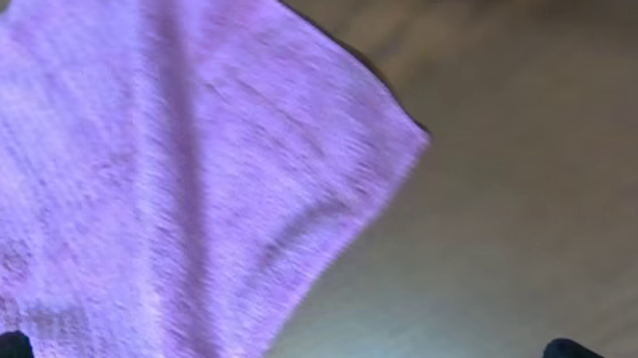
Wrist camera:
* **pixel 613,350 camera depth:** 229 mm
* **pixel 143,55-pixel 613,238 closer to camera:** pixel 613,238
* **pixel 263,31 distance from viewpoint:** 271 mm
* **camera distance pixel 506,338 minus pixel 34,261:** -71 mm
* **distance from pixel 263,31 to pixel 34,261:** 202 mm
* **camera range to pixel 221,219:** 279 mm
